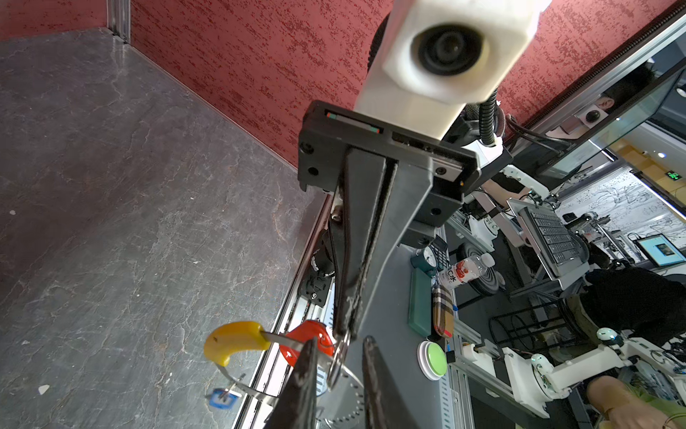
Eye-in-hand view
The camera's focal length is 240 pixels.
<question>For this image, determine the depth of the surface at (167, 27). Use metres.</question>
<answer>0.654 m</answer>
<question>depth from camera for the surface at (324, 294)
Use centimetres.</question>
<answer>57.0 cm</answer>
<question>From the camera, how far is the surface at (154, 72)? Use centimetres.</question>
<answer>64.0 cm</answer>
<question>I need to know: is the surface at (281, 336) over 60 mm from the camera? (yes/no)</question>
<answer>yes</answer>
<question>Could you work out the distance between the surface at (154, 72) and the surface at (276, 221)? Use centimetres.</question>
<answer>49.6 cm</answer>
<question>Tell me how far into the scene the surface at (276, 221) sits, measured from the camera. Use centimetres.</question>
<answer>61.5 cm</answer>
